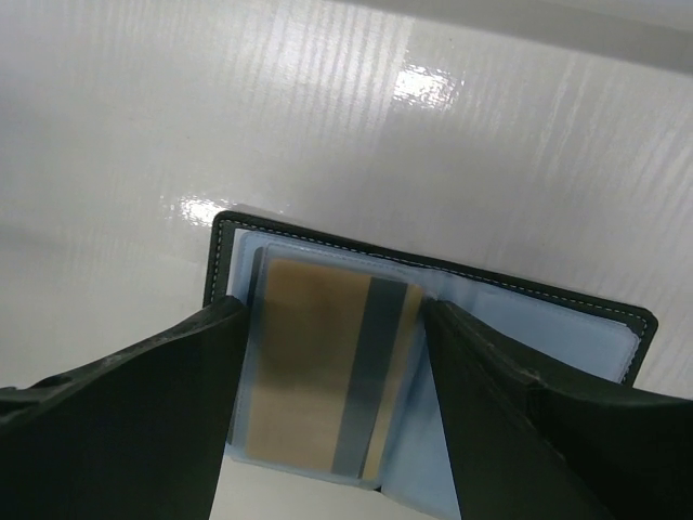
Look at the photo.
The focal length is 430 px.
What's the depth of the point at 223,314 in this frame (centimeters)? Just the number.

12.5

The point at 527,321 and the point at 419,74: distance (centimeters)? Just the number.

9.3

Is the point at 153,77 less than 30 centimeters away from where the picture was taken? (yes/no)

Yes.

